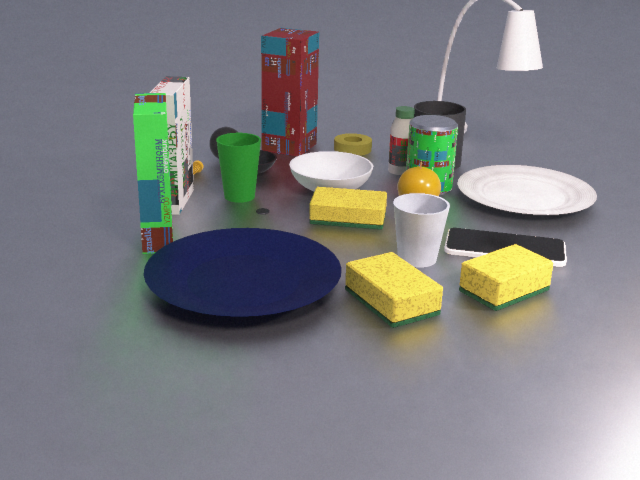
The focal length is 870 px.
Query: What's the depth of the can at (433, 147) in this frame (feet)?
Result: Its depth is about 4.3 ft.
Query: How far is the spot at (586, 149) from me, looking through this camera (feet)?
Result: Roughly 5.1 ft from the viewpoint.
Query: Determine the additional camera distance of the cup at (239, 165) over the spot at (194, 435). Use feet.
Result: 1.6 ft, approximately.
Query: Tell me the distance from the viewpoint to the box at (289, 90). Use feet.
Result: Looks like 4.8 ft.
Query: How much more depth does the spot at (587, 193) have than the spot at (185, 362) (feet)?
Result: Just about 1.4 ft.
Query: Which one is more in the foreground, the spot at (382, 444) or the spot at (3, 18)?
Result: The spot at (382, 444) is closer to the camera.
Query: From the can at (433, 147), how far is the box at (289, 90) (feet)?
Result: Somewhere around 0.9 ft.
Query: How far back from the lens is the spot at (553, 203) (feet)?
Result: That's 4.3 ft.
